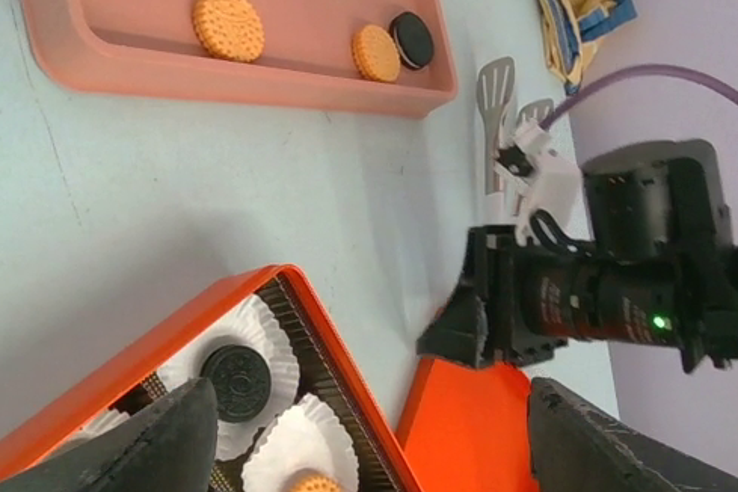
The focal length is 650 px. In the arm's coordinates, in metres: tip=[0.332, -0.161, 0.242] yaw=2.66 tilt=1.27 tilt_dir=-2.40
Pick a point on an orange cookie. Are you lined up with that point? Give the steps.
Orange cookie: pixel (225, 17)
Where the gripper would land if it went straight down: (28, 430)
Error right in the picture ≈ 0.079 m
Error up in the picture ≈ 0.251 m
Picture right, in the arm's axes = (cos(yaw), sin(yaw)) = (cos(2.66), sin(2.66)) = (-0.886, 0.463)
Picture up, in the arm's axes = (-sin(yaw), cos(yaw)) = (-0.463, -0.886)
Move = error right * picture right + error up * picture up = 0.079 * (-0.886, 0.463) + 0.251 * (-0.463, -0.886) = (-0.186, -0.186) m
Target = tip + move = (0.332, -0.161) + (-0.186, -0.186) = (0.146, -0.347) m
Length of the move = sqrt((-0.186)^2 + (-0.186)^2) = 0.263 m
Lined up (within 0.02 m)? 0.263 >= 0.02, so no
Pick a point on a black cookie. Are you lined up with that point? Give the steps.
Black cookie: pixel (234, 367)
Where the gripper would land if it went straight down: (28, 430)
Error right in the picture ≈ 0.112 m
Error up in the picture ≈ 0.041 m
Picture right, in the arm's axes = (cos(yaw), sin(yaw)) = (cos(2.66), sin(2.66)) = (-0.886, 0.463)
Picture up, in the arm's axes = (-sin(yaw), cos(yaw)) = (-0.463, -0.886)
Move = error right * picture right + error up * picture up = 0.112 * (-0.886, 0.463) + 0.041 * (-0.463, -0.886) = (-0.118, 0.016) m
Target = tip + move = (0.332, -0.161) + (-0.118, 0.016) = (0.214, -0.145) m
Length of the move = sqrt((-0.118)^2 + 0.016^2) = 0.119 m
Lined up (within 0.02 m)? 0.119 >= 0.02, so no
